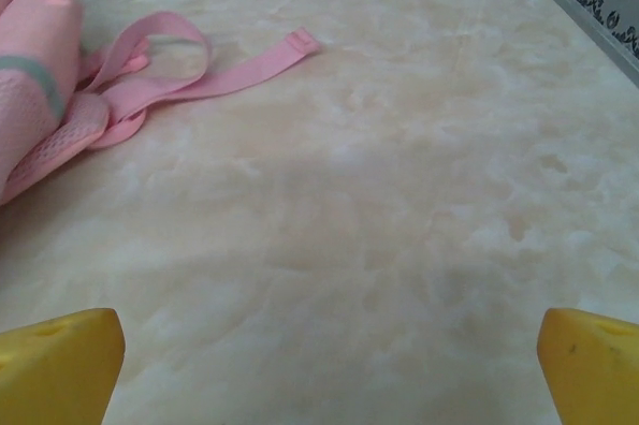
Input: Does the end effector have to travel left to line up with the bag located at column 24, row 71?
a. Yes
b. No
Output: a
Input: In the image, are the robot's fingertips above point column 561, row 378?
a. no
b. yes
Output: b
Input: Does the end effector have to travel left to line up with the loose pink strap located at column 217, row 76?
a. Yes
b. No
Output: a
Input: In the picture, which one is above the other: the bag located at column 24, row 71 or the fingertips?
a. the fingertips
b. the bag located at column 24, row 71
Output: b
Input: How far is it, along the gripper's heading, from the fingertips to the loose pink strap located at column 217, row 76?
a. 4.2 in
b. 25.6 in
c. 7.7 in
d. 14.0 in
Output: c
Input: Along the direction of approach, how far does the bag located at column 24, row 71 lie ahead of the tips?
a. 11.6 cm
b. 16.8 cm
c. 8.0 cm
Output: a
